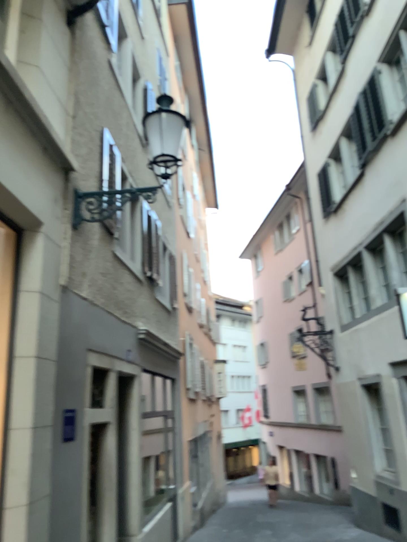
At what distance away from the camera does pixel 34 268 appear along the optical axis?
12.2ft

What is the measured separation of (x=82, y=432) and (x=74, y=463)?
0.32 metres

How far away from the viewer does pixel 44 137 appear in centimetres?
395

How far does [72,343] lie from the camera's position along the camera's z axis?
428 centimetres

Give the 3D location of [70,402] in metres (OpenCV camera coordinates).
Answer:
(-1.24, 1.22, 4.14)

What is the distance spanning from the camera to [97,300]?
4.80 meters

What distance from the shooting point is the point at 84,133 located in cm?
487

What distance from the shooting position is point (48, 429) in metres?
3.67

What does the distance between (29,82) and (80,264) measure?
5.68 feet

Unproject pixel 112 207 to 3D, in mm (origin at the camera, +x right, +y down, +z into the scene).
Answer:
(-978, -660, 4777)

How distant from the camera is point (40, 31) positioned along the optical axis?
434 centimetres

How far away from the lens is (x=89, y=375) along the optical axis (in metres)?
4.65

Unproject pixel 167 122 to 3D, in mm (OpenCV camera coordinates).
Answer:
(-374, -1491, 4562)

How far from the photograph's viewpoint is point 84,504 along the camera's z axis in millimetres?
4305
